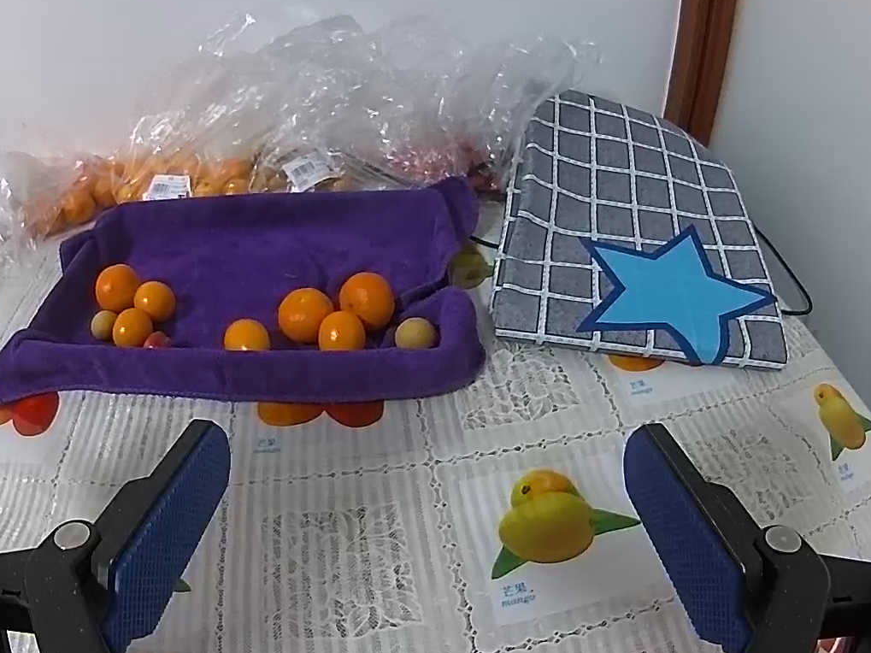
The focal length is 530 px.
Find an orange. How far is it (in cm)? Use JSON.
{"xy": [367, 292], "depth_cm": 35.8}
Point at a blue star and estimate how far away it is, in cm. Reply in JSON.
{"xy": [671, 289], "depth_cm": 38.2}
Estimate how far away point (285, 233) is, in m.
0.477
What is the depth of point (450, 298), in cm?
35.9
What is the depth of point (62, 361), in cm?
31.4
